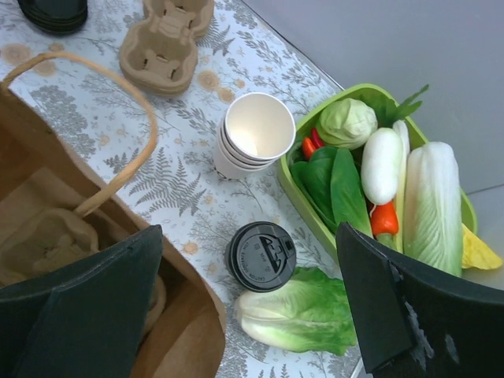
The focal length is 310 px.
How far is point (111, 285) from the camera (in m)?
0.096
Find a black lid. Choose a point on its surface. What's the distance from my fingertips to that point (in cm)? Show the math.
Where the fingertips would meet: at (249, 232), depth ≈ 14.9 cm
Black lid: at (262, 256), depth ≈ 38.3 cm
Ahead = object depth - fingertip depth = 38.3 - 14.9 = 23.4 cm
Right of the fingertips ≈ 1.4 cm
Down from the fingertips ≈ 6.0 cm
Total distance = sqrt(ahead^2 + right^2 + down^2) = sqrt(23.4^2 + 1.4^2 + 6.0^2) = 24.2 cm
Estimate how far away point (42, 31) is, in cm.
47.6
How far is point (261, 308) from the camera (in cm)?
40.9
